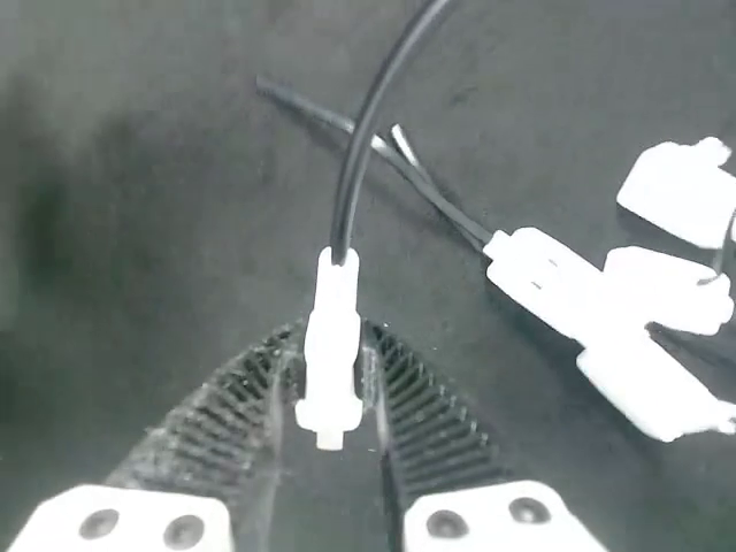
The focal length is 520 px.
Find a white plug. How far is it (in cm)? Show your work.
Location: (331, 367)
Opposite edges: (304, 349), (358, 349)
Apparent span = 358 − 304 = 54 px
Real span ≈ 1.3 cm
Distance from the camera = focal length × real span / apparent span = 520 × 1.3 / 54 = 12.5 cm
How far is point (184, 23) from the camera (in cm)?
22.9
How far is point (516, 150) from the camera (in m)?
0.24
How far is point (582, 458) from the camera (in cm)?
24.3
